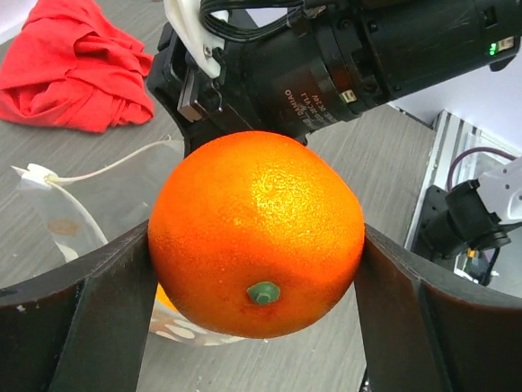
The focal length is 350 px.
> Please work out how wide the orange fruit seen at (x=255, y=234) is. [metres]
0.069 metres
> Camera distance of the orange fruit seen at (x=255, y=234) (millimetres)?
101 millimetres
